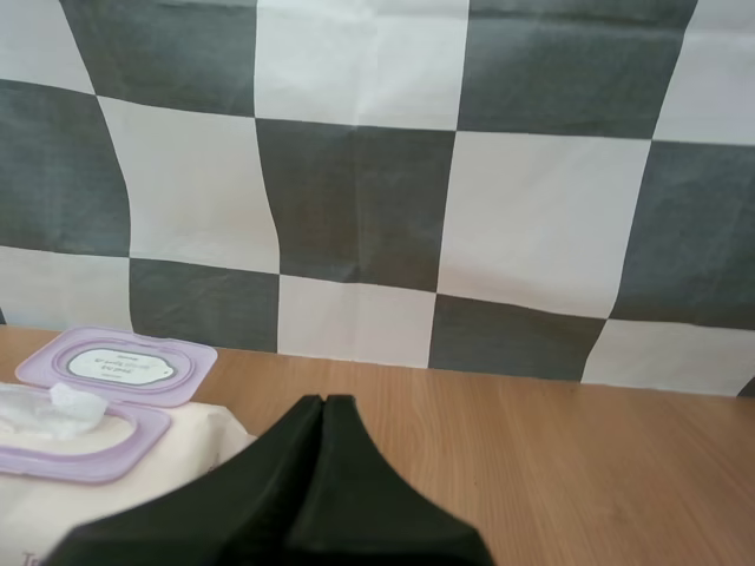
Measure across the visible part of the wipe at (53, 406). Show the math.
True span ≈ 2.8 cm
Edges: (53, 386), (53, 438)
Span in pixels = 438 − 386 = 52 px
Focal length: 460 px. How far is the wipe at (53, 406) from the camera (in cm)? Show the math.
Distance = focal length × true span ÷ span in pixels = 460 × 2.8 ÷ 52 = 24.8 cm
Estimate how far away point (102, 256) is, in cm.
46.1
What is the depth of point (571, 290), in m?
0.41
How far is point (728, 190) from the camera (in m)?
0.37
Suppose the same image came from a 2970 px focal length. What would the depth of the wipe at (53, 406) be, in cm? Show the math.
Distance = focal length × true span ÷ span in pixels = 2970 × 2.8 ÷ 52 = 159.9 cm
